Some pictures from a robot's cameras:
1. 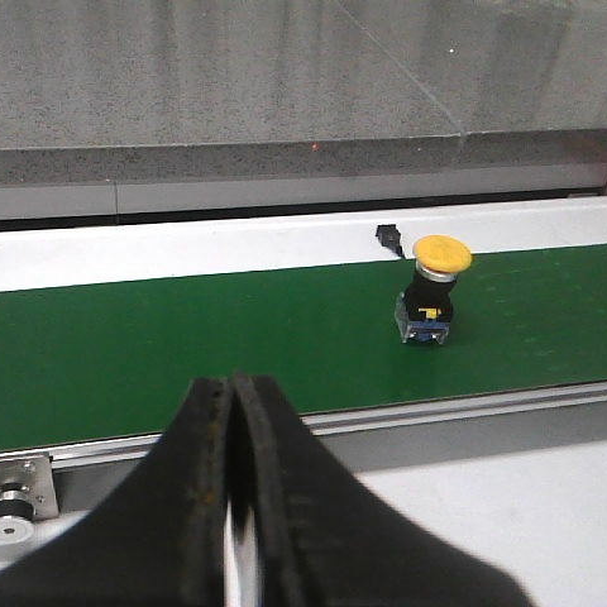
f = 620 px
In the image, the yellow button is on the right.
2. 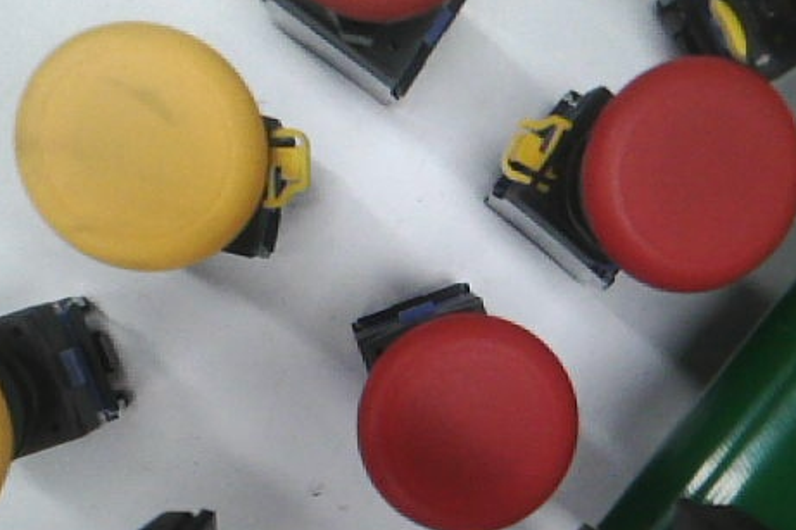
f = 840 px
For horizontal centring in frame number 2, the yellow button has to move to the right.
